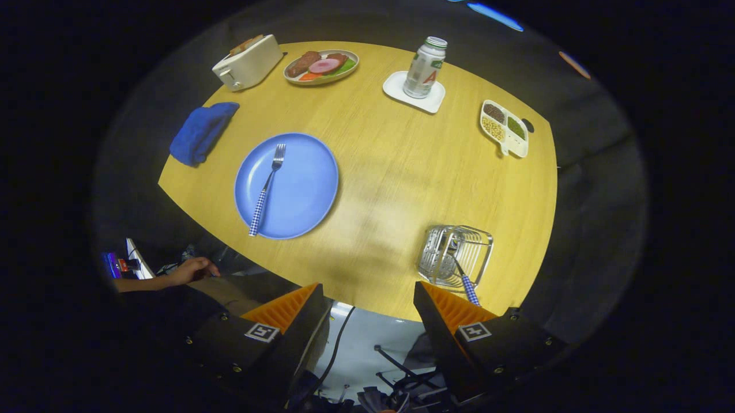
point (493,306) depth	29.4 cm
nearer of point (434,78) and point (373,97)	point (434,78)
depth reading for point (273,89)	39.1 cm
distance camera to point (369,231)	32.6 cm
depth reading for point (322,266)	31.3 cm
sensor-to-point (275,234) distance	30.8 cm
